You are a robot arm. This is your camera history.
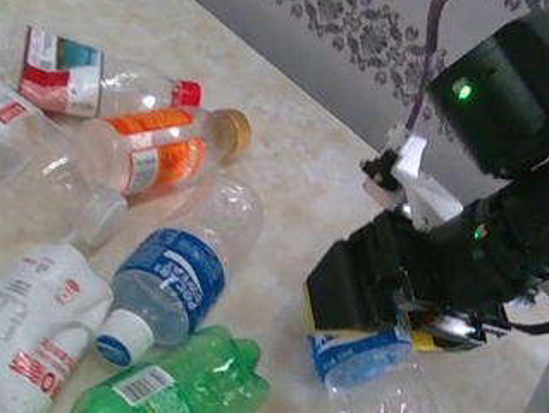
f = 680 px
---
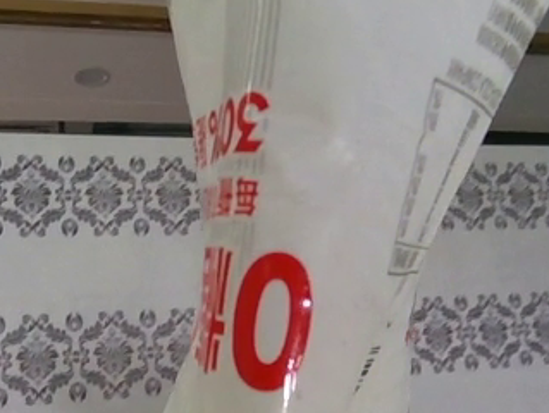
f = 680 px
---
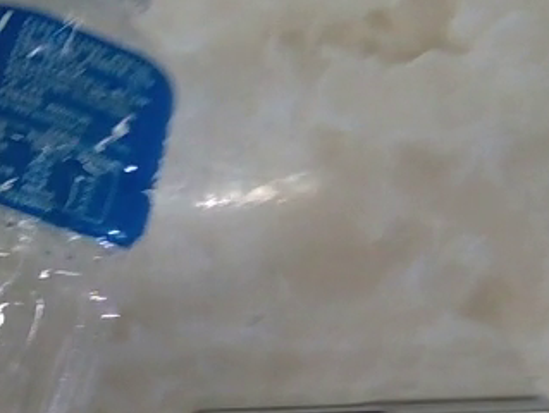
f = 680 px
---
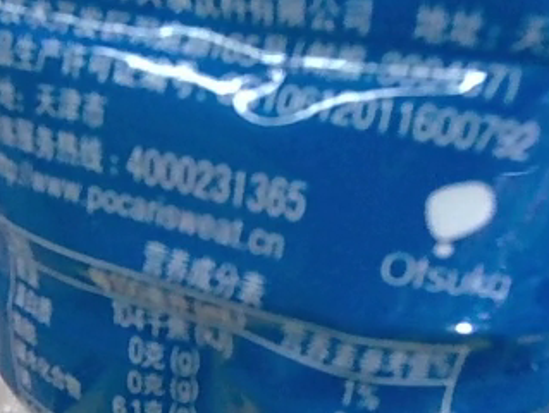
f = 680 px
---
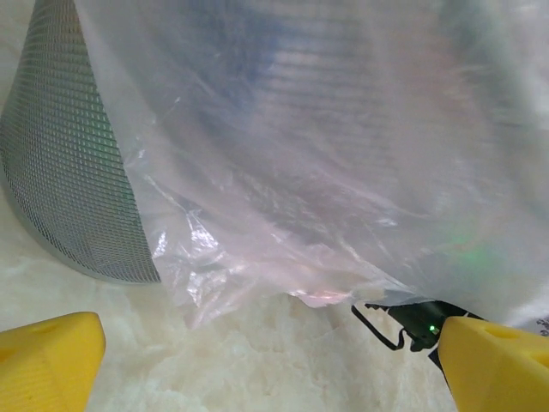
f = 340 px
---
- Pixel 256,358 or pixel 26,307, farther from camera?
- Pixel 256,358 is the more distant one.
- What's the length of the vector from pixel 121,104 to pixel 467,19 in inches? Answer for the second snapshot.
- ~113.2 in
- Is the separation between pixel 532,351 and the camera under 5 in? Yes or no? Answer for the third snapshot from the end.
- no
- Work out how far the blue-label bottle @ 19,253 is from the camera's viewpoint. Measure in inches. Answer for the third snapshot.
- Looks like 6.6 in.
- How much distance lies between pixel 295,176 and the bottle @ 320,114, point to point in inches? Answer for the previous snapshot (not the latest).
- They're about 0.2 in apart.
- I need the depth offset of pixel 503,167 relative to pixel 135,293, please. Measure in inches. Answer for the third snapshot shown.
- About 2.5 in further away.
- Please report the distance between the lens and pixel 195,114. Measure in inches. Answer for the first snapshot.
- Estimated at 21.3 in.
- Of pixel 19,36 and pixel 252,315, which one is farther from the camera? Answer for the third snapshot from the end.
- Pixel 252,315 is the more distant one.
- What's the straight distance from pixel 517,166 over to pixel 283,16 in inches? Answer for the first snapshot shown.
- The distance is about 19.0 in.
